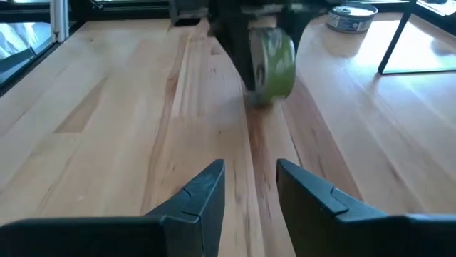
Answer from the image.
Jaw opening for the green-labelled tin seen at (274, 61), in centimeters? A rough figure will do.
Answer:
approximately 4 centimeters
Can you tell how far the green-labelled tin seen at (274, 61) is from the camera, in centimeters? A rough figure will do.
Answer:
approximately 22 centimeters
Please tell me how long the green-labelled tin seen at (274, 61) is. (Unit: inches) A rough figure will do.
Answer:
approximately 3 inches
